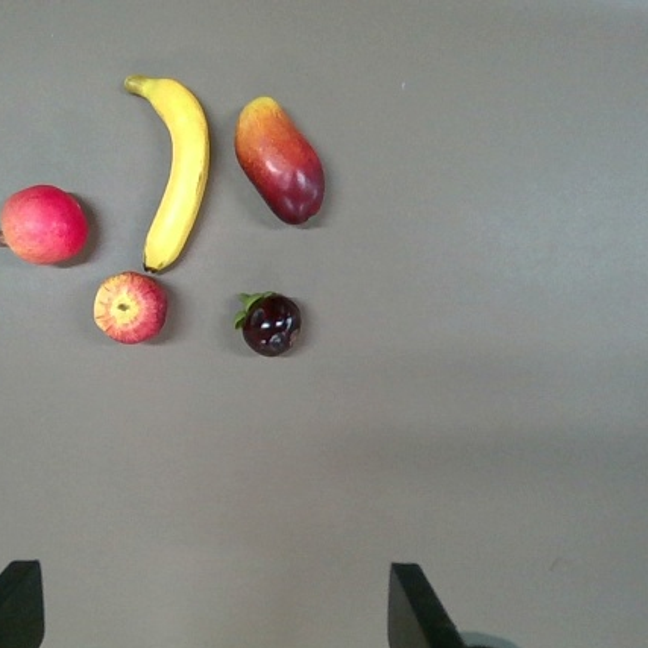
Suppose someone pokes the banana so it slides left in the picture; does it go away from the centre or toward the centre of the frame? away from the centre
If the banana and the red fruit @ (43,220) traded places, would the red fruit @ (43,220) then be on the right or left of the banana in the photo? right
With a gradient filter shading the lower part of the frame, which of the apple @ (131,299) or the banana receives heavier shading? the apple
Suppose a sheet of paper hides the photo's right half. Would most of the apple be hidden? no
